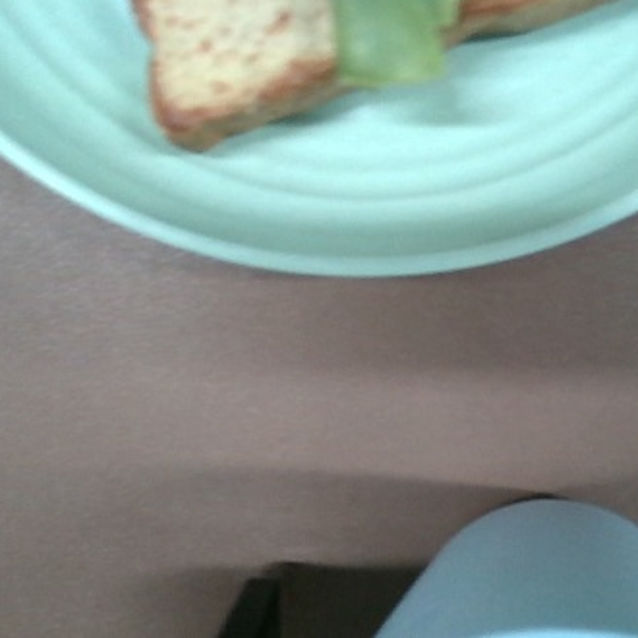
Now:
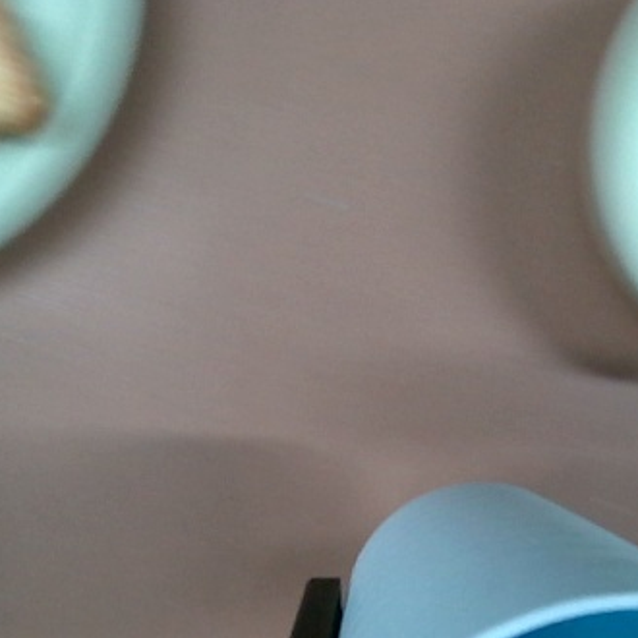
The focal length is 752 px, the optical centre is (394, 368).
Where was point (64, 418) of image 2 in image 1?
out of view
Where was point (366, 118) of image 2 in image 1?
out of view
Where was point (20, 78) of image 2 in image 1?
out of view
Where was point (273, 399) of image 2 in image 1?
out of view
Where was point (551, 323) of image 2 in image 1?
out of view
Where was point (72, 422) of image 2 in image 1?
out of view
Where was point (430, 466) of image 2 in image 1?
out of view
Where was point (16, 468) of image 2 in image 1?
out of view
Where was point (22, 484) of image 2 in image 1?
out of view
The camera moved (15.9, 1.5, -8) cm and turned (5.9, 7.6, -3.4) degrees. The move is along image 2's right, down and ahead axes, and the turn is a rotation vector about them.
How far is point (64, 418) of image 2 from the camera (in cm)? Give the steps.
Same point in image 1: out of view, so can't triangulate
Estimated depth ≈ 24.3 cm
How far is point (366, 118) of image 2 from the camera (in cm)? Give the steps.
Same point in image 1: out of view, so can't triangulate
Estimated depth ≈ 24.7 cm
